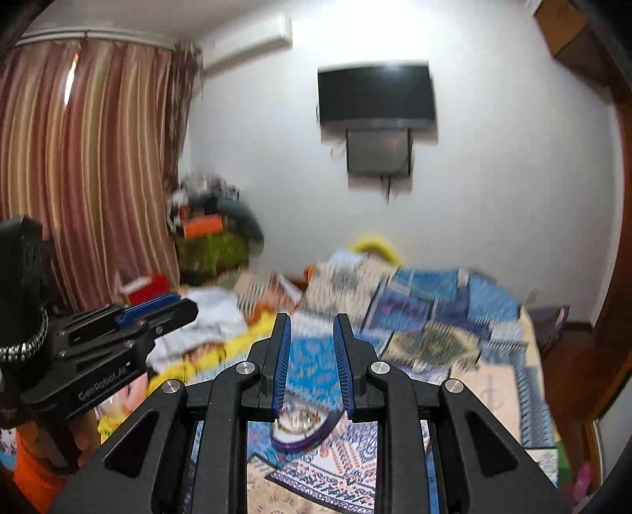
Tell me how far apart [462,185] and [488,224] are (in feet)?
0.992

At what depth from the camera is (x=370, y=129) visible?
129.2 cm

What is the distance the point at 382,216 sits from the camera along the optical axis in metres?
1.518

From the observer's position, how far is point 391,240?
1546 mm

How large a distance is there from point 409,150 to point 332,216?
0.685 metres

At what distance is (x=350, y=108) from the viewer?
4.234 feet

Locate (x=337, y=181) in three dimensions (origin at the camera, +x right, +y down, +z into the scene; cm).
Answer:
(19.8, -53.7, 156.3)

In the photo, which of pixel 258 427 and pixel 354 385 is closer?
pixel 354 385

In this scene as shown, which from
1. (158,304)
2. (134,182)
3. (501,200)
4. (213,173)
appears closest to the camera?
(158,304)

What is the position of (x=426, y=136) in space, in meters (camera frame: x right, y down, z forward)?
(0.721, -0.768, 1.226)

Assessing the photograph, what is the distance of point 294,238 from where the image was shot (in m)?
1.834

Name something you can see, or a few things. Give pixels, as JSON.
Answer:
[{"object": "striped curtain", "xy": [87, 157]}]

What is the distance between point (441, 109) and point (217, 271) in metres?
1.727

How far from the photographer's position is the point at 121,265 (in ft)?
4.679

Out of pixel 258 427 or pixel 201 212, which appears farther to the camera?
pixel 201 212

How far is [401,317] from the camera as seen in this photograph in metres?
0.726

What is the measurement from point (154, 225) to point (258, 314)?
1240 millimetres

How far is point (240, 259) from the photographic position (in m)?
1.908
